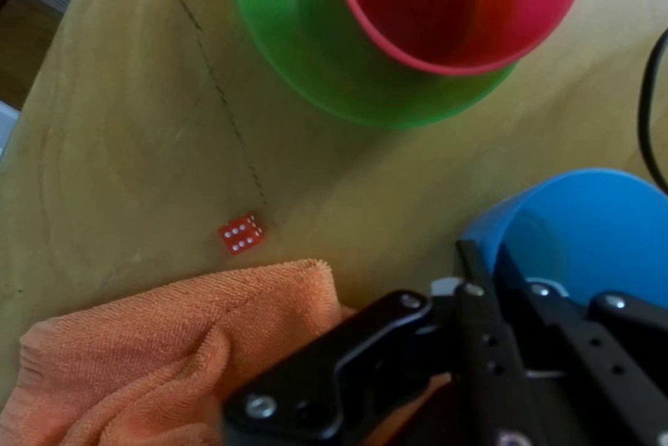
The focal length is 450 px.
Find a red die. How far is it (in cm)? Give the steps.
Location: (240, 233)
Edges: (224, 243), (259, 224)
Size in the image = √((259 - 224)² + (243 - 224)²) = 40 px
Physical size ≈ 1.9 cm
Distance = focal length · physical size / size in the image = 450 · 1.9 / 40 = 21.4 cm
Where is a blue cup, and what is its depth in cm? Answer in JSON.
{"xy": [614, 228], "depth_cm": 18.7}
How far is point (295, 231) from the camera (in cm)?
23.5
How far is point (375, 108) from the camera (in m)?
0.196
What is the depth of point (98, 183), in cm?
22.3
